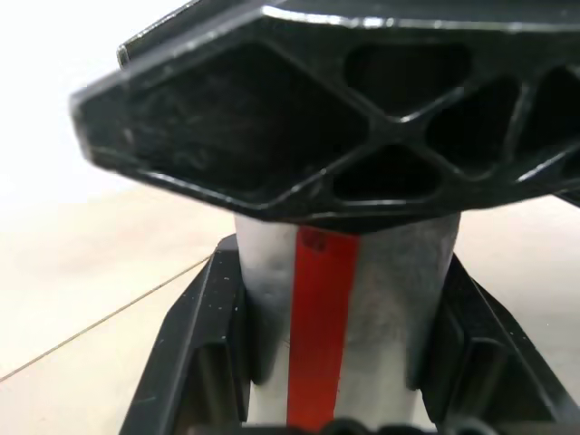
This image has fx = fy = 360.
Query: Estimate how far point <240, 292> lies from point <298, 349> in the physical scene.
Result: 15 mm
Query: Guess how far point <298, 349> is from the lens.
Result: 64 mm
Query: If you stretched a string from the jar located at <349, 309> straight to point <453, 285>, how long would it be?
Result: 24 mm
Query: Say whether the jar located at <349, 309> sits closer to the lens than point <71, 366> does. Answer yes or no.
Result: yes
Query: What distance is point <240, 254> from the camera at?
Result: 66 mm
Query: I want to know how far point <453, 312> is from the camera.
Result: 63 mm
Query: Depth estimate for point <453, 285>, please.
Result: 68 mm
